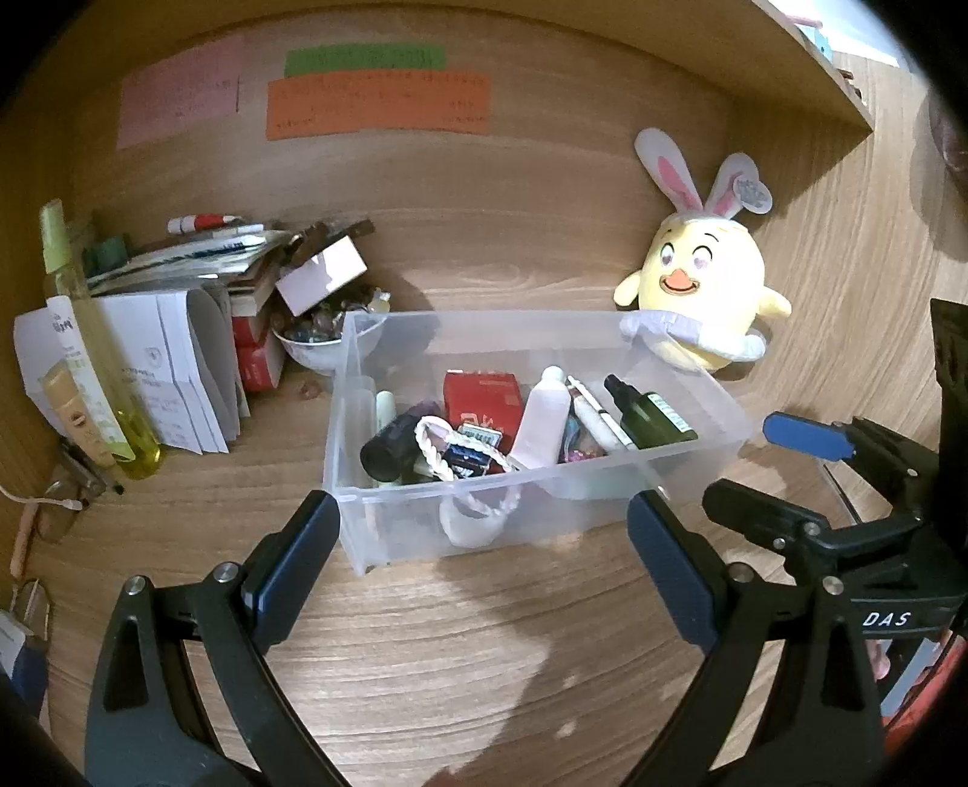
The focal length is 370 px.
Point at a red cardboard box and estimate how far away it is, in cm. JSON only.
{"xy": [484, 397], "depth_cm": 26.7}
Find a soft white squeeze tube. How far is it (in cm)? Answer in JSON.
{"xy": [542, 424], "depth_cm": 24.4}
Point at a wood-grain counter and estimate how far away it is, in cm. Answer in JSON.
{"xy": [423, 665], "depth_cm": 14.6}
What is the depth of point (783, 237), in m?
0.293
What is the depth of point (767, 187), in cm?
29.1
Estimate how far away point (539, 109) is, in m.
0.286
